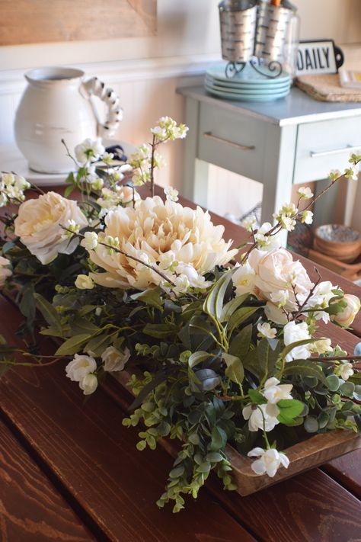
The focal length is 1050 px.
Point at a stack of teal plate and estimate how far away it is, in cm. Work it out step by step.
Location: (247, 84)
Opposite edges: (205, 81), (290, 87)
Size in pixels = sqrt((290 - 205)^2 + (87 - 81)^2) = 85 px
Physical size ≈ 25.3 cm
Depth = focal length * physical size / size in pixels = 1050 * 25.3 / 85 = 312.5 cm
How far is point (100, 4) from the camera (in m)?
3.004
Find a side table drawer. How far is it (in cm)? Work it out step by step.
Location: (231, 140)
Opposite edges: (200, 113), (262, 168)
Size in pixels = sqrt((262 - 200)^2 + (168 - 113)^2) = 83 px
Physical size ≈ 24.8 cm
Depth = focal length * physical size / size in pixels = 1050 * 24.8 / 83 = 313.7 cm
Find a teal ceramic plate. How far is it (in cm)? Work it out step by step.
Location: (247, 96)
Opposite edges: (206, 89), (285, 95)
Size in pixels = sqrt((285 - 206)^2 + (95 - 89)^2) = 79 px
Physical size ≈ 23.7 cm
Depth = focal length * physical size / size in pixels = 1050 * 23.7 / 79 = 315.0 cm
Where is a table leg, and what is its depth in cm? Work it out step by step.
Location: (277, 171)
Opposite edges: (282, 126), (282, 242)
Size in pixels = 242 - 126 = 116 px
Physical size ≈ 33.6 cm
Depth = focal length * physical size / size in pixels = 1050 * 33.6 / 116 = 304.1 cm
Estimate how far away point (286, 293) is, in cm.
179.6
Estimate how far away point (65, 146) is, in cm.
257.3
